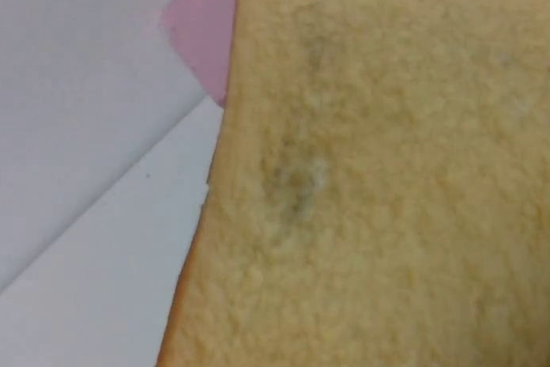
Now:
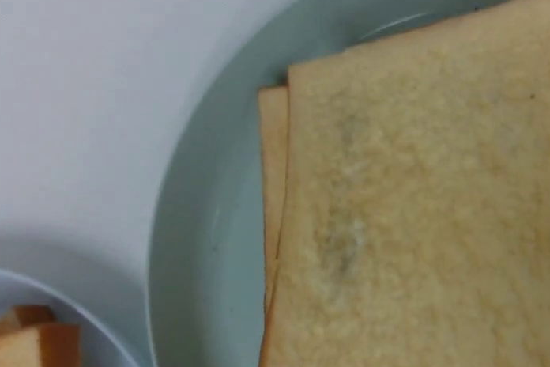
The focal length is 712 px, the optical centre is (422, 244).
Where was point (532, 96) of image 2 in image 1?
moved
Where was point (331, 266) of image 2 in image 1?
moved
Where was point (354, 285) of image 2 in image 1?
moved
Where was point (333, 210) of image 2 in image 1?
moved
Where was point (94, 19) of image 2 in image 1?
out of view
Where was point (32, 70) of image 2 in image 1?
out of view
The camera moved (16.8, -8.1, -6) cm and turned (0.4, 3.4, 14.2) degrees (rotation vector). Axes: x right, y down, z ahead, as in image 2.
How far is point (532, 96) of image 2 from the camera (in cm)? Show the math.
Match in image 1: it moved, so can't triangulate
Depth: about 14.5 cm
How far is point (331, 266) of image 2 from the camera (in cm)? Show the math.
Match in image 1: it moved, so can't triangulate
Depth: about 16.9 cm
